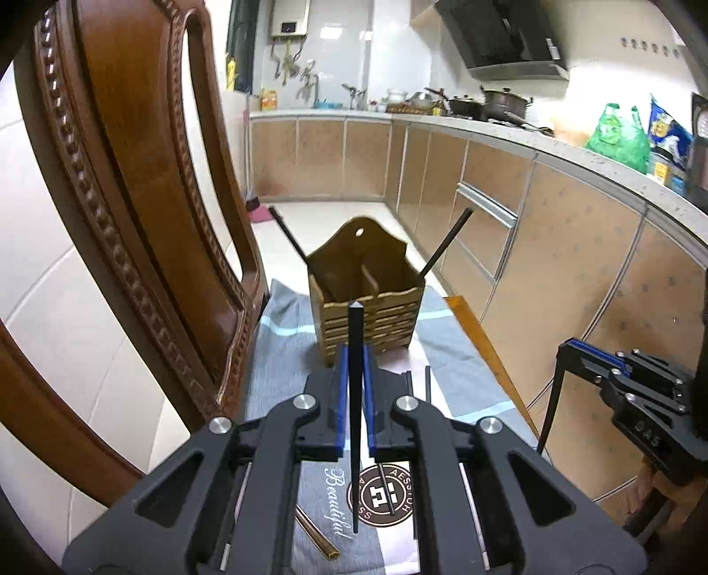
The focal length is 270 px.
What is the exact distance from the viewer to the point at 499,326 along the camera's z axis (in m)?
0.862

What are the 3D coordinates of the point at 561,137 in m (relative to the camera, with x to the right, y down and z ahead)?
(0.773, -0.537, 0.690)

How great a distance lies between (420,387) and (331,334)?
149 millimetres

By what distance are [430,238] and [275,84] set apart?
2.074 meters

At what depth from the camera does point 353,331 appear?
0.347 feet

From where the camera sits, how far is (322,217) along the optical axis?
1972mm

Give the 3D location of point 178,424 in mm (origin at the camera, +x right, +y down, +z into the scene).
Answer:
(-520, 425, 597)

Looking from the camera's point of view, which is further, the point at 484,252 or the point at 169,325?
the point at 484,252

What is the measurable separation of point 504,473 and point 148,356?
0.224 meters

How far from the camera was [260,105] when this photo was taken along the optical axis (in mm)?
2060

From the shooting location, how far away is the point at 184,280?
0.204 meters

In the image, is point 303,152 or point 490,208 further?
point 303,152

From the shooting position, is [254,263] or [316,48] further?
[316,48]

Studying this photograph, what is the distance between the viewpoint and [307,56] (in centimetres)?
185.9

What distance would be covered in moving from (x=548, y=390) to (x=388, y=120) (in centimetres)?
209.5

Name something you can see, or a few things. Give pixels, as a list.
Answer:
- slatted wooden utensil holder [370,314]
- black chopstick [354,398]
- gold handle [317,535]

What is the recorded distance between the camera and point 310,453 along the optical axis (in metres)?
0.063

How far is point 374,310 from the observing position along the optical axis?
34.7 centimetres
